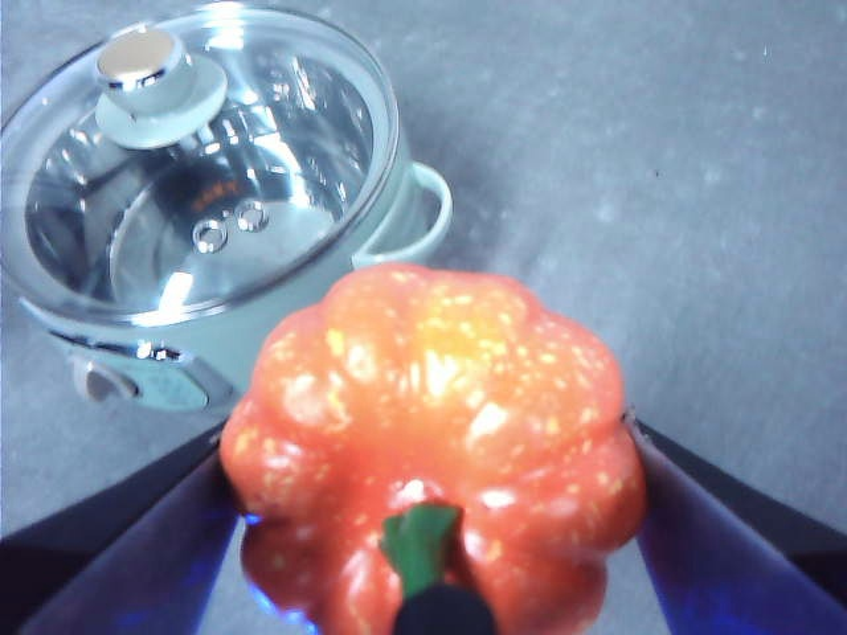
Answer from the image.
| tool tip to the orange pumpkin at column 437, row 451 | 4.5cm |
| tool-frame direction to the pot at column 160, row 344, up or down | down |
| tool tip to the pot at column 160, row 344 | 21.2cm |
